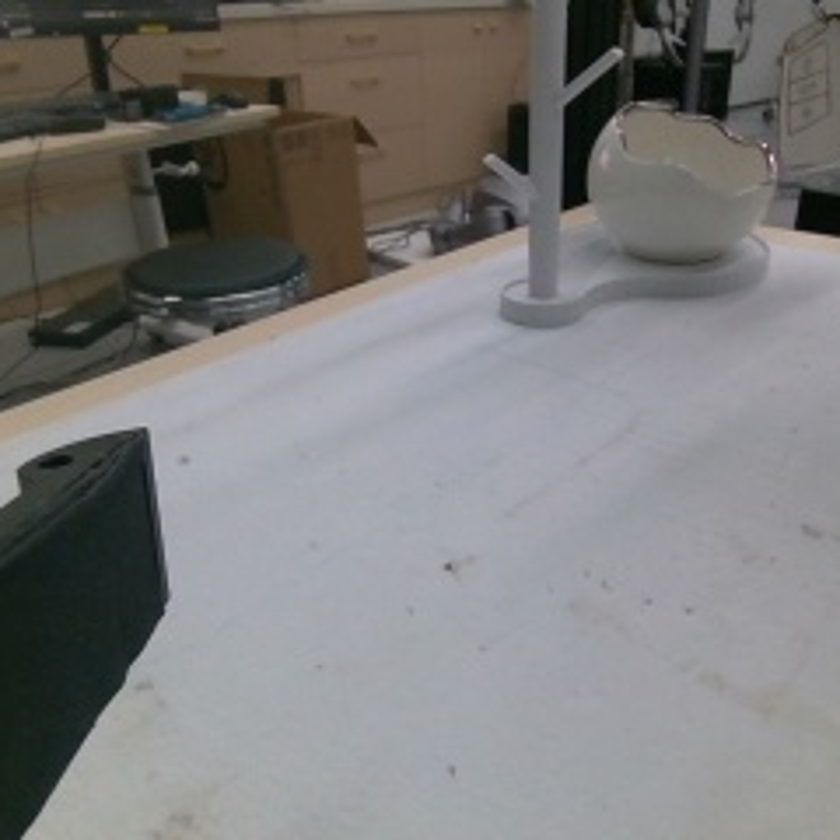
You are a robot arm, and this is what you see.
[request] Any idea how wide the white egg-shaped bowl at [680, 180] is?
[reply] 12.4 centimetres
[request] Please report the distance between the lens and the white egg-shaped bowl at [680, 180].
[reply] 51.1 centimetres
